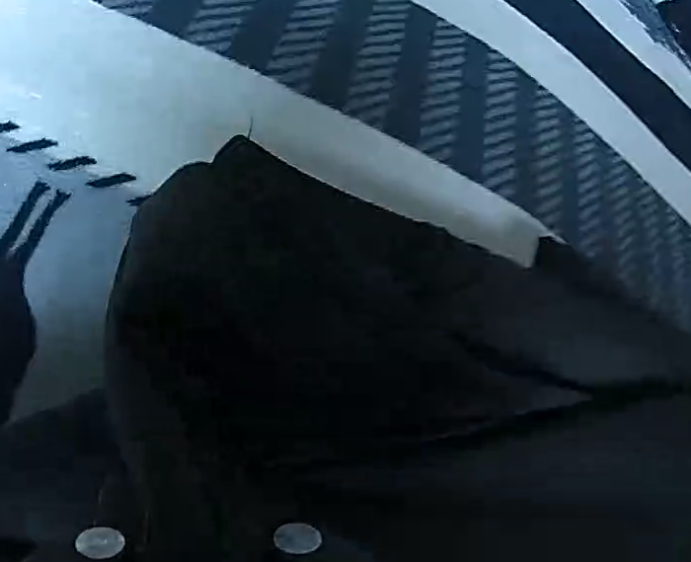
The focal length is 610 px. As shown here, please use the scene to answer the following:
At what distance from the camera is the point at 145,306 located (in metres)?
0.142

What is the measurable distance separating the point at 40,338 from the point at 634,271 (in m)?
0.297

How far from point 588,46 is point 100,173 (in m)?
0.372

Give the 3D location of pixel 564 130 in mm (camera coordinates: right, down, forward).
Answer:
(129, -82, 326)

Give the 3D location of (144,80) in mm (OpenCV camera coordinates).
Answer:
(-67, -70, 194)

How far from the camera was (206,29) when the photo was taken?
8.57 inches

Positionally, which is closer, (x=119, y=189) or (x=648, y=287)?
(x=119, y=189)

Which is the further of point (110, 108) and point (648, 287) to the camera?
point (648, 287)

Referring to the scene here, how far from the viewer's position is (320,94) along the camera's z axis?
0.768 ft

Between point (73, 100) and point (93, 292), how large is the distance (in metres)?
0.067

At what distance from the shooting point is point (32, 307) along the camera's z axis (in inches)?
5.75

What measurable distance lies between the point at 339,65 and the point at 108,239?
131mm

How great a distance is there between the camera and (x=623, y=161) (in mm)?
357

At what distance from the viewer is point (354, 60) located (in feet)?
0.831

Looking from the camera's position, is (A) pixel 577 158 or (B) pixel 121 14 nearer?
(B) pixel 121 14

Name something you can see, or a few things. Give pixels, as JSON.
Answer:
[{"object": "black garment", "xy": [431, 359]}]

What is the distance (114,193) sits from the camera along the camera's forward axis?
0.565ft

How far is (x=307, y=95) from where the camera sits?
9.04 inches
